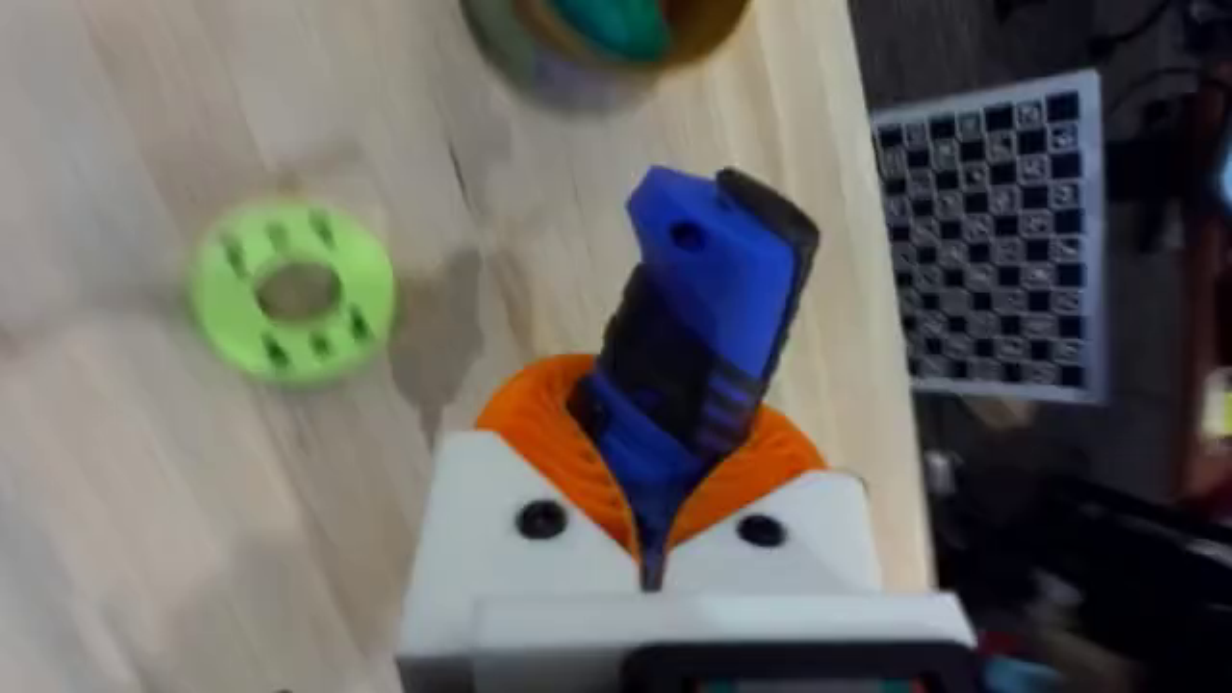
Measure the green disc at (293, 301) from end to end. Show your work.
Real size ~ 8.5 cm
Opposite edges: (293, 201), (293, 382)
Size in the image = 382 - 201 = 181 px
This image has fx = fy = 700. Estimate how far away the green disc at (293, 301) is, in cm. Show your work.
Depth = focal length * real size / size in the image = 700 * 8.5 / 181 = 32.9 cm
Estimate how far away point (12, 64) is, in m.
0.291
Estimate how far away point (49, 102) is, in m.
0.297
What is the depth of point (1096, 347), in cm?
137.1
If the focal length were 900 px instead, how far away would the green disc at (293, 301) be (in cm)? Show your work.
Depth = focal length * real size / size in the image = 900 * 8.5 / 181 = 42.3 cm
